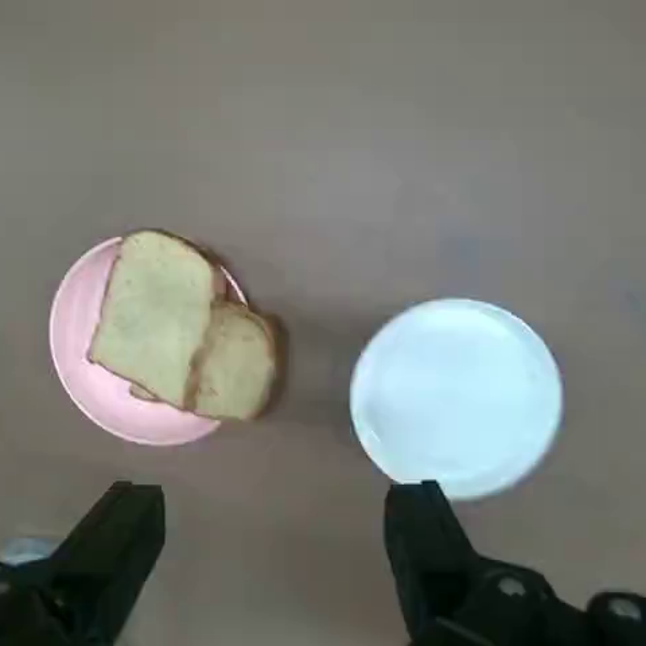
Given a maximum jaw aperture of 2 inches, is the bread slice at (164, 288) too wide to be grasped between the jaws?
Yes.

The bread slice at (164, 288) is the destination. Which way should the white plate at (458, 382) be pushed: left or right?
Left.

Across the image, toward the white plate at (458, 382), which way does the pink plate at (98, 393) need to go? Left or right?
Right.

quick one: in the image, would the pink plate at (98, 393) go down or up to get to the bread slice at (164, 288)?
Up.

